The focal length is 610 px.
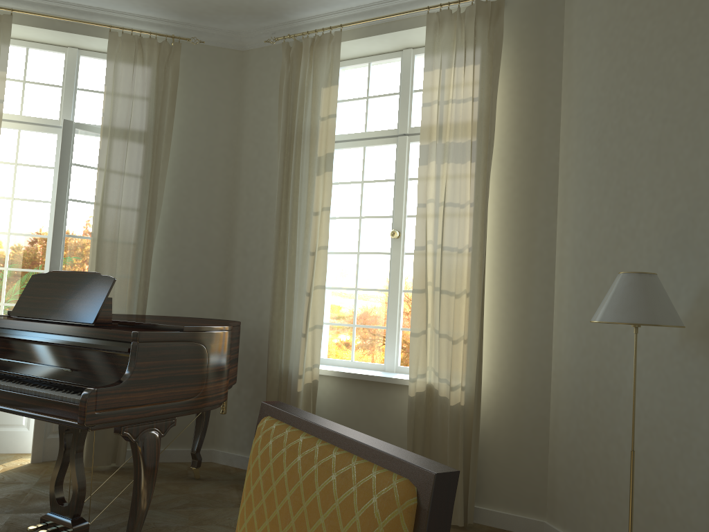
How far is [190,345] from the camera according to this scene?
314 centimetres

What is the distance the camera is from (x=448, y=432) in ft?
12.7

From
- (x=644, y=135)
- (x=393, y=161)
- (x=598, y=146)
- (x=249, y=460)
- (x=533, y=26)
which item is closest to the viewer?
(x=249, y=460)

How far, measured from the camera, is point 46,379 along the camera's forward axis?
316cm

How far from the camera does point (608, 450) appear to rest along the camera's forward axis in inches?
128

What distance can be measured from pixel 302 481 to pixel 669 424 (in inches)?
93.2

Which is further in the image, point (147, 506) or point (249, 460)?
point (147, 506)

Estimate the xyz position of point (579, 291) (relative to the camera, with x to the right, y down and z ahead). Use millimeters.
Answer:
(1321, 149, 3611)

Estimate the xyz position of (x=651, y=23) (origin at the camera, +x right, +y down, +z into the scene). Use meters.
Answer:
(1.55, -1.26, 3.19)

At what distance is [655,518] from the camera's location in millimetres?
2916

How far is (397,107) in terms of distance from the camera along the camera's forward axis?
4884 millimetres

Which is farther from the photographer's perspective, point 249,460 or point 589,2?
point 589,2

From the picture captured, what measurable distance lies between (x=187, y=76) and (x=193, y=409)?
3.14m

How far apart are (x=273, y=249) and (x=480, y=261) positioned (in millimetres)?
1779

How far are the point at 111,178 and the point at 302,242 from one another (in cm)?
160

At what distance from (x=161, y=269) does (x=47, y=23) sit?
7.05 ft

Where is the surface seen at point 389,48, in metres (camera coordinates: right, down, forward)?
(0.28, -1.73, 4.88)

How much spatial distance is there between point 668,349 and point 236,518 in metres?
2.64

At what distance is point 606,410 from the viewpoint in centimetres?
331

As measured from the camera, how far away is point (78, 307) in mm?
3222

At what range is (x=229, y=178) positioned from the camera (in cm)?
523

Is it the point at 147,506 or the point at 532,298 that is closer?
the point at 147,506

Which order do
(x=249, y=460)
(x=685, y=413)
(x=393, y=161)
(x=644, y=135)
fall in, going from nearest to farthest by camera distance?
(x=249, y=460)
(x=685, y=413)
(x=644, y=135)
(x=393, y=161)
